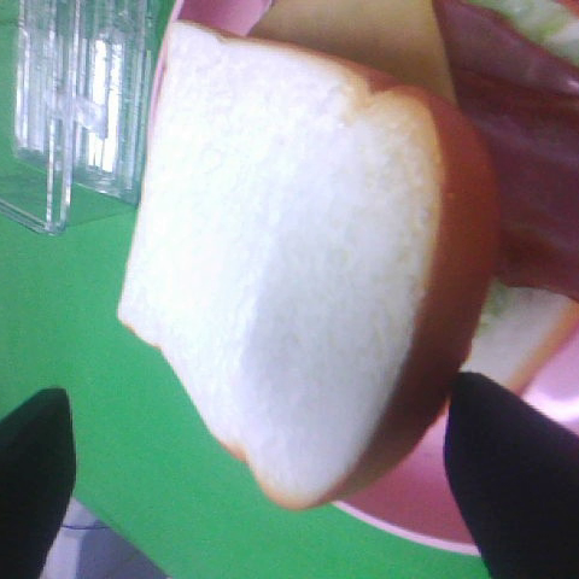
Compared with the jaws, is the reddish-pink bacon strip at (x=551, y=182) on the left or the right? Right.
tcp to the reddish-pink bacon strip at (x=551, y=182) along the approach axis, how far About 3.2 cm.
